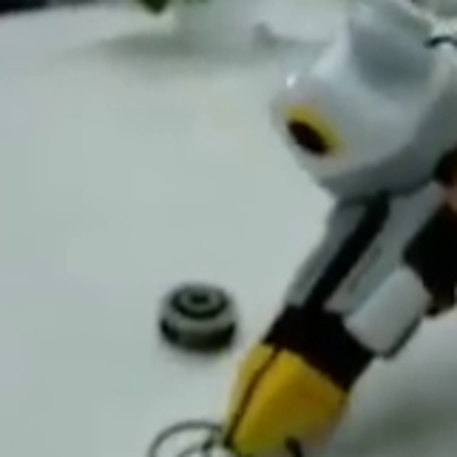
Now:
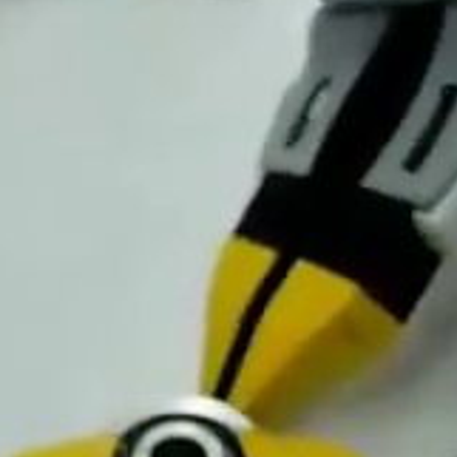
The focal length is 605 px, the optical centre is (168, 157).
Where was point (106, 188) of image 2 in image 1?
[205, 208]
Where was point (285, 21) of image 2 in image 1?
hidden
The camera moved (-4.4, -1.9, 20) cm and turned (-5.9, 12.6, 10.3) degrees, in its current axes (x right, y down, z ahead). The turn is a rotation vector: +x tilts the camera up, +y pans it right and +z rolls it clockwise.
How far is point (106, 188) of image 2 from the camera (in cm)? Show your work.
Same point in image 1: (205, 208)
Lens distortion: small
Without the rotation = (205, 208) rotated by (5.9, -12.6, -10.3) degrees = (75, 150)
Parallax in y = 150 − 188 = -38 px
Pixels from centre = 150 − 157 = -7 px
Depth = (focal length × move down − pixels from centre × move ahead) ÷ parallax = (605 × (-1.9) − (-7) × 20) ÷ (-38) = (-1149.5 − (-140)) ÷ (-38) = -1009.5 ÷ (-38) = 26.6 cm
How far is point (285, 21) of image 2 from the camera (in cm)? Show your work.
Same point in image 1: hidden, so can't triangulate
Depth by eye ≈ 49.5 cm
